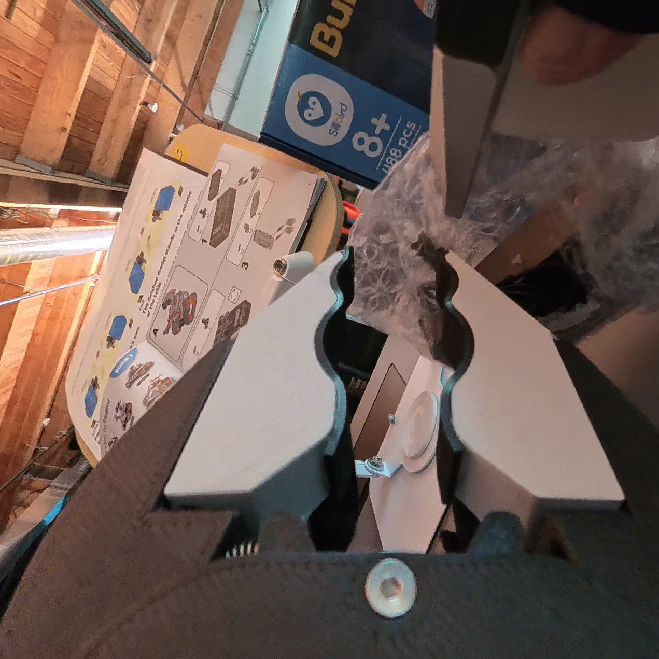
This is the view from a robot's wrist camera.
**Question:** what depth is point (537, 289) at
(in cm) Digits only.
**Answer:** 12.9

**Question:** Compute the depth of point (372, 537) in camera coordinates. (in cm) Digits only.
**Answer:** 43.2

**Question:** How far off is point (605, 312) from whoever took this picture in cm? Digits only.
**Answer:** 12.5

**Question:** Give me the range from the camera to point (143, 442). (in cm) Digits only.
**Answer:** 7.9

